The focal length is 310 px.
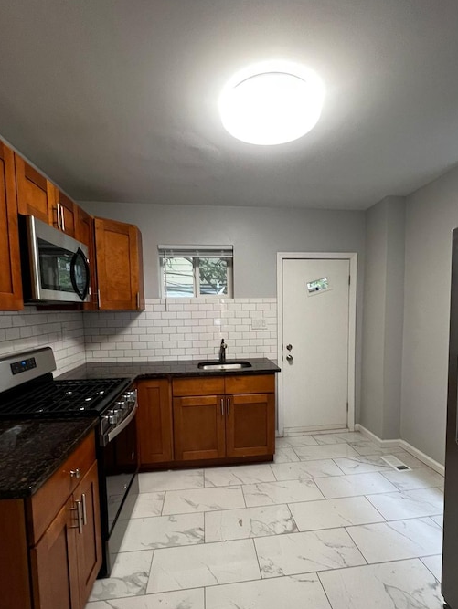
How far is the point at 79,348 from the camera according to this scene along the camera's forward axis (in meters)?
3.08

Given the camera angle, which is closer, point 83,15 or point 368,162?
point 83,15

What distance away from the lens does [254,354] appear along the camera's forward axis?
3.33 m

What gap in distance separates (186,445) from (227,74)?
261cm

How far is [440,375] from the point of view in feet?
8.17

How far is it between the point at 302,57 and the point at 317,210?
85.2 inches

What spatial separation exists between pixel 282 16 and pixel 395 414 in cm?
321

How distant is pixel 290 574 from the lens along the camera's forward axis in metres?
1.47

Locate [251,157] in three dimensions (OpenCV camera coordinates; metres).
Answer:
(0.17, -1.02, 2.31)

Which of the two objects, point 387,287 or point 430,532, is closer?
point 430,532

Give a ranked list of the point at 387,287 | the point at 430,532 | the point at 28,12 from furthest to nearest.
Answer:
the point at 387,287 > the point at 430,532 > the point at 28,12

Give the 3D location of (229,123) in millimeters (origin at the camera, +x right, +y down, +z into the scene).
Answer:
(12, -942, 1747)

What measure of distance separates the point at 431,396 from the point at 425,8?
2595 mm

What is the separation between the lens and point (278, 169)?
2.51m

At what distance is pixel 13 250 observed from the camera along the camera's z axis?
1.58 meters

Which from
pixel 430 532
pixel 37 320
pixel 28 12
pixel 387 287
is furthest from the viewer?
pixel 387 287

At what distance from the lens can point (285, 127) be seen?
1668 mm

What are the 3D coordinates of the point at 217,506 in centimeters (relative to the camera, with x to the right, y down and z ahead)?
(-8, 149, 210)

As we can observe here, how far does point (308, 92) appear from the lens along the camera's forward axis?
1574mm

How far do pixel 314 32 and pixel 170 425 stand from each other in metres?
2.66

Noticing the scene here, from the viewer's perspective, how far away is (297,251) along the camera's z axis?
3.44 m

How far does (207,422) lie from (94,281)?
1.58 meters

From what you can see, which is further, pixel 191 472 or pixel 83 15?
pixel 191 472
